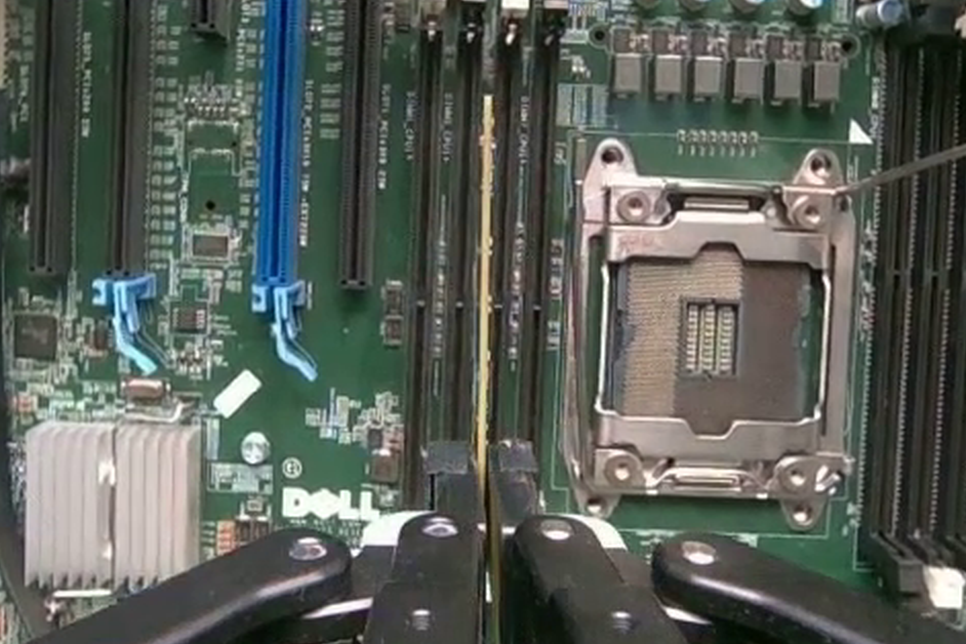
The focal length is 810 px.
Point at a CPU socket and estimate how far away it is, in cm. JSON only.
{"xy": [710, 302], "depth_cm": 21.4}
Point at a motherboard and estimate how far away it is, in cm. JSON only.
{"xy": [446, 117], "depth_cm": 21.4}
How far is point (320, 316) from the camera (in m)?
0.218
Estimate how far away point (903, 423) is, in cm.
21.5
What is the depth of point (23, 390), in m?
0.219
